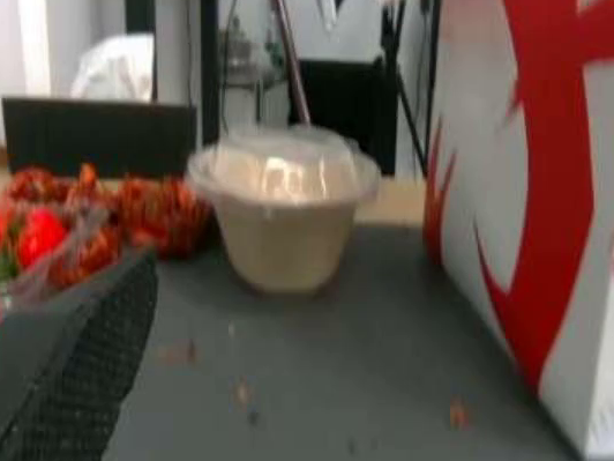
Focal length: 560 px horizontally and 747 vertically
The surface at (16, 99) vs the surface at (575, 151), which is nearer the lens?
Answer:
surface at (575, 151)
The surface at (255, 77) vs the surface at (537, 419), which is nearer the lens?
Answer:
surface at (537, 419)
The surface at (484, 37) vs the surface at (246, 81), which is nearer the lens?
Answer:
surface at (484, 37)
